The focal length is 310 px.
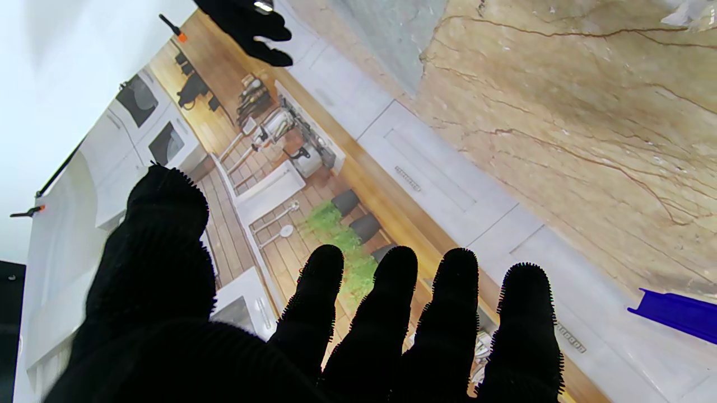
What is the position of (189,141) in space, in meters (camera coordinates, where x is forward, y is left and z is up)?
(0.930, 0.491, 0.214)

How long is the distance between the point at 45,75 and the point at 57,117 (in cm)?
15.9

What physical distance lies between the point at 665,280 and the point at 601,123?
196 mm

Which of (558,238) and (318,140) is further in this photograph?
(318,140)

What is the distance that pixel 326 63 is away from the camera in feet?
2.714

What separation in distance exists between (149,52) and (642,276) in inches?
57.39

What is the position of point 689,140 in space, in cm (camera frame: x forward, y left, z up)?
(18.5, -20.9, 4.4)

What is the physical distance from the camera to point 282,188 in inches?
29.10

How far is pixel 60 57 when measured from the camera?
3.852ft

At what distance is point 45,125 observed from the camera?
1.253m

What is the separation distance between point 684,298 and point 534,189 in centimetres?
19.1

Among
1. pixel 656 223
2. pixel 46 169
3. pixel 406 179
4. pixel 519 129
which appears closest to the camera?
pixel 656 223

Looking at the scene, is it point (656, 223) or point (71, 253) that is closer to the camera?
point (656, 223)

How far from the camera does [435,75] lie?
42.7 centimetres

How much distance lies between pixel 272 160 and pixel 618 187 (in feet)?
2.270

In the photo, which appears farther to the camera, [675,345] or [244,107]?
[244,107]

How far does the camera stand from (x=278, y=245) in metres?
0.654

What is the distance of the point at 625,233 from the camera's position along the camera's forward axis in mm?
307

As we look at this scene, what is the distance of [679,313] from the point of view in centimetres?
25.8

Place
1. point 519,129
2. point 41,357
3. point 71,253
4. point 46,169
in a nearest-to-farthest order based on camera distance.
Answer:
point 519,129 < point 41,357 < point 71,253 < point 46,169

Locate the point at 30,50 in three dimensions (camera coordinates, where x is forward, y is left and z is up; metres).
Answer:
(1.163, 1.248, 0.631)

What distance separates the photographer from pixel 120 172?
101.2 cm

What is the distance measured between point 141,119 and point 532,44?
1192mm
